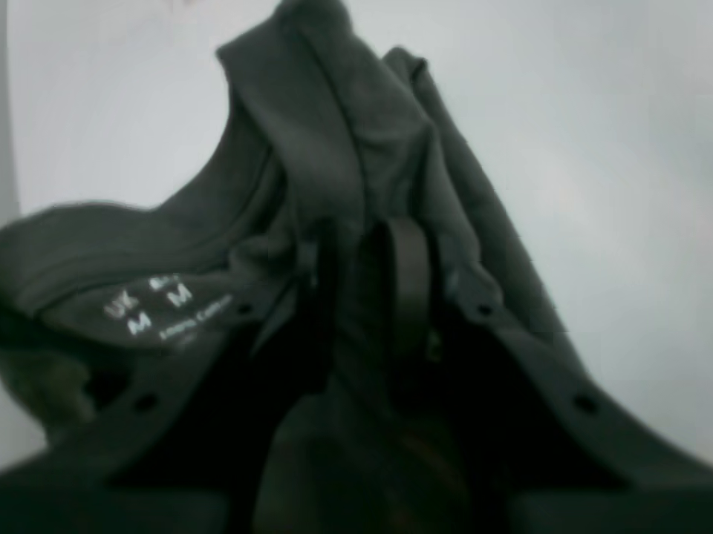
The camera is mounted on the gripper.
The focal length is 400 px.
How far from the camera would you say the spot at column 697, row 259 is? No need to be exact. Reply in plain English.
In camera coordinates, the spot at column 697, row 259 has a depth of 10 cm.
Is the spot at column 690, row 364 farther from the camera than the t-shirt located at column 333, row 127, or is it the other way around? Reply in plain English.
Of the spot at column 690, row 364 and the t-shirt located at column 333, row 127, the one sitting further away is the t-shirt located at column 333, row 127.
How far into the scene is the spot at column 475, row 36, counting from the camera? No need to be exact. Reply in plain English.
From where the picture was taken, the spot at column 475, row 36 is about 13 cm away.
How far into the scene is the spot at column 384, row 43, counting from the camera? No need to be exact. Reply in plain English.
Along the camera's viewing axis, the spot at column 384, row 43 is 15 cm out.
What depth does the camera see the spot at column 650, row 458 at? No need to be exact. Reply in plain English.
In camera coordinates, the spot at column 650, row 458 has a depth of 5 cm.
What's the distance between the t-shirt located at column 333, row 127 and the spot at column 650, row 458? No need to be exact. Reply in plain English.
Taking depth into account, the t-shirt located at column 333, row 127 and the spot at column 650, row 458 are 12 cm apart.
